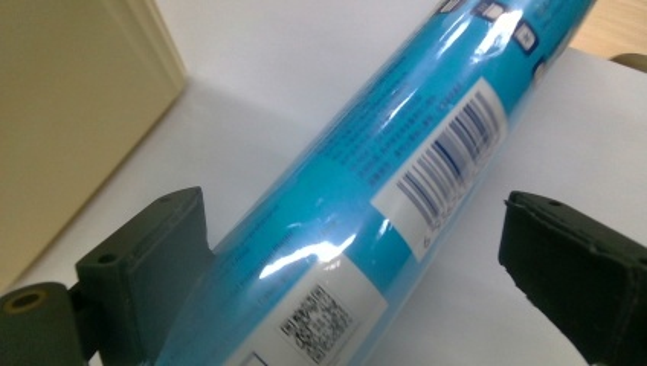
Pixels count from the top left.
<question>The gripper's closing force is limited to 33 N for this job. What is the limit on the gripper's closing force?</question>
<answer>33 N</answer>
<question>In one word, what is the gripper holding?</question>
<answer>Nothing</answer>
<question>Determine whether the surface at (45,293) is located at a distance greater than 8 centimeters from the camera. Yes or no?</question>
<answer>no</answer>
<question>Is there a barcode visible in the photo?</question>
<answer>Yes, there is one.</answer>
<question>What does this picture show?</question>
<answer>A shiny blue cylindrical package with printed labels lies on a white surface between the two dark fingers of a gripper.</answer>
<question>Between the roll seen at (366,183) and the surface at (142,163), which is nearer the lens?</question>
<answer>roll seen at (366,183)</answer>
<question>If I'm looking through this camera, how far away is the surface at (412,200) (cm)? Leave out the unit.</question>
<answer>8.5</answer>
